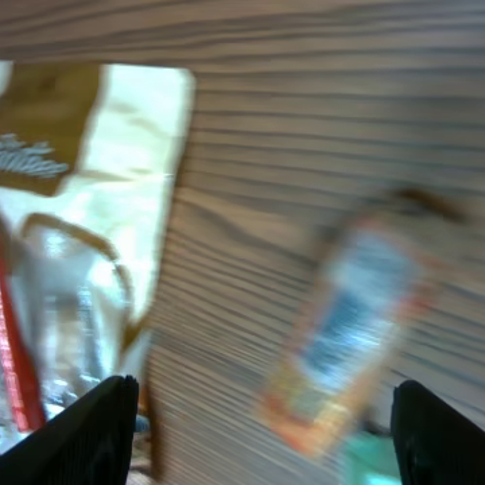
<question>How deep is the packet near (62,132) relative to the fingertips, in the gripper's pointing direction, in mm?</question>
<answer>127 mm</answer>
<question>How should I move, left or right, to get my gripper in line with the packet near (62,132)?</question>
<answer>left</answer>
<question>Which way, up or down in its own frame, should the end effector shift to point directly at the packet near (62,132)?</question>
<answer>up</answer>
